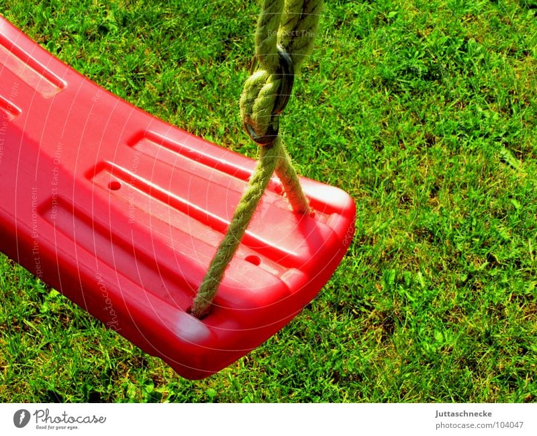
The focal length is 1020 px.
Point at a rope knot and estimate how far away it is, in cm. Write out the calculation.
Position in the image: (267, 98)
Endpoints: (255, 141), (280, 46)
Size in pixels = √((280 − 255)² + (141 − 46)²) = 98 px
Real size ≈ 5.2 cm
Depth = focal length × real size / size in pixels = 1020 × 5.2 / 98 = 54.1 cm
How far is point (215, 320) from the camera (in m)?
0.62
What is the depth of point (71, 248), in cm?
65.1
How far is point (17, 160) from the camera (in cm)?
70.5
